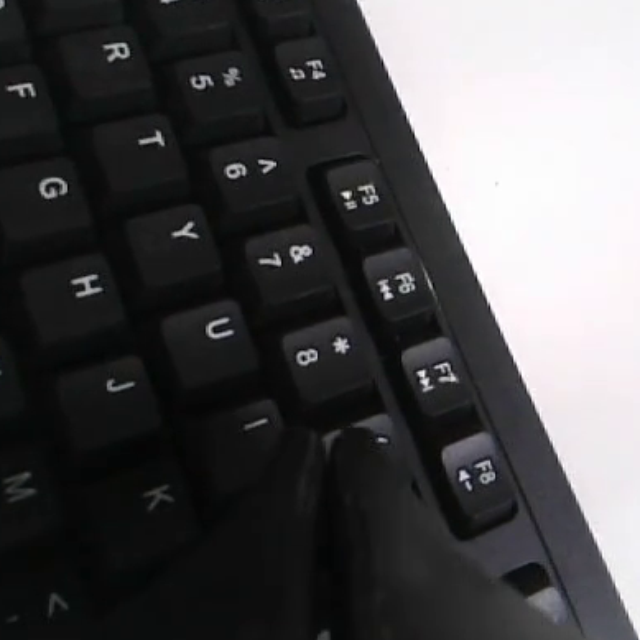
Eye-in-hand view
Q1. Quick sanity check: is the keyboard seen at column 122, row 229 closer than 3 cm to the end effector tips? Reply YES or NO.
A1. NO

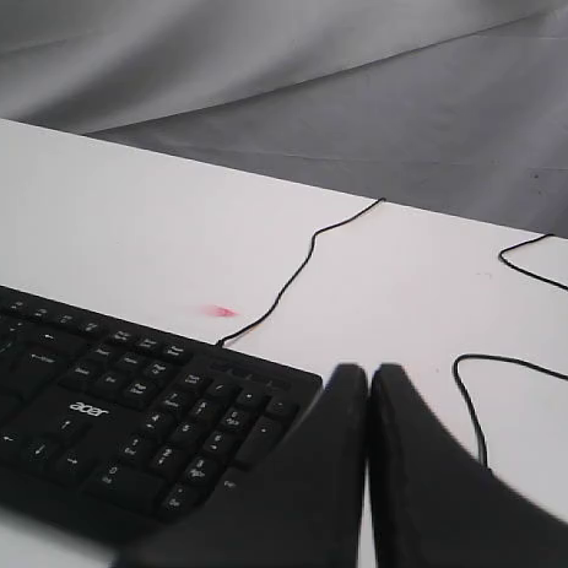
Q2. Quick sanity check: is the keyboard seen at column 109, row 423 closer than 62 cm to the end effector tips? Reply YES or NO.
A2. YES

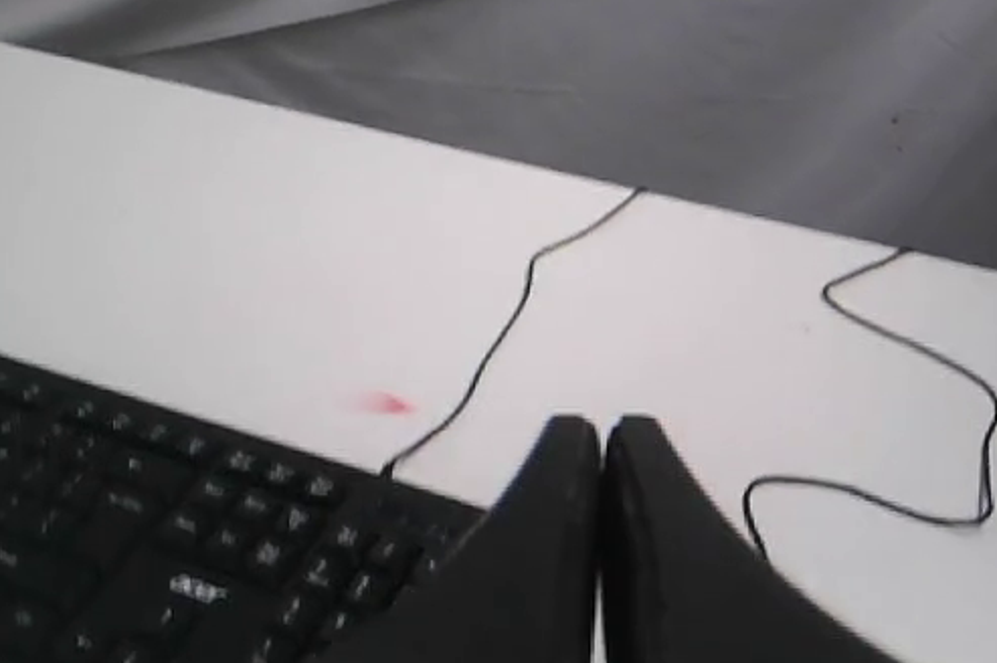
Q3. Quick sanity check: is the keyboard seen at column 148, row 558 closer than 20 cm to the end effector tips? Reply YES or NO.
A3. NO

